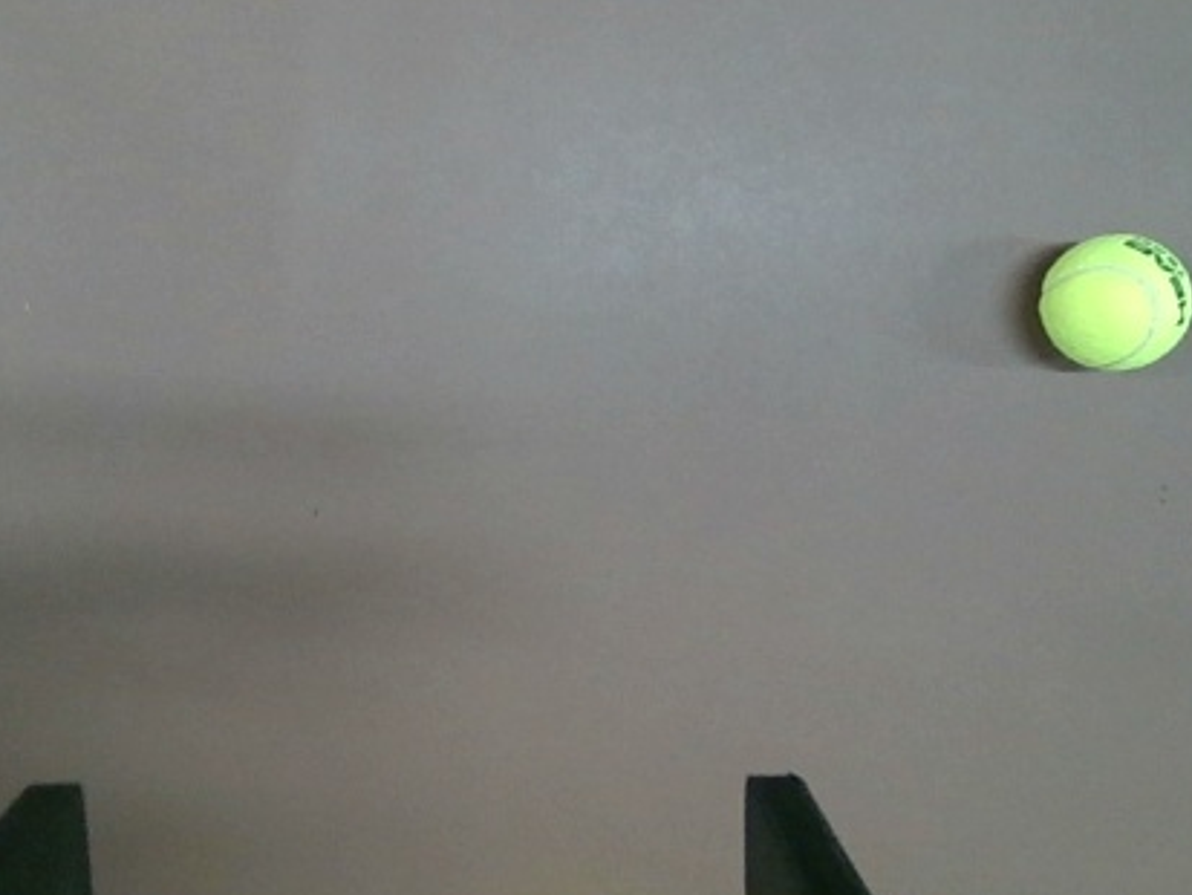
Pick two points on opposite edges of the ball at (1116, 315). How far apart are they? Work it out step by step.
Real span ≈ 6.5 cm
Endpoints: (1116, 235), (1116, 370)
Span in pixels = 370 − 235 = 135 px
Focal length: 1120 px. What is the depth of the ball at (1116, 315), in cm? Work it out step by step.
Depth = focal length × real span ÷ span in pixels = 1120 × 6.5 ÷ 135 = 53.9 cm
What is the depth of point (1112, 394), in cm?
57.4
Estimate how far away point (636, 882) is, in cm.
60.4
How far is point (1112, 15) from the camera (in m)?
0.55
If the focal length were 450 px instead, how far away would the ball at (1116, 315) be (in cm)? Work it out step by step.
Depth = focal length × real span ÷ span in pixels = 450 × 6.5 ÷ 135 = 21.7 cm
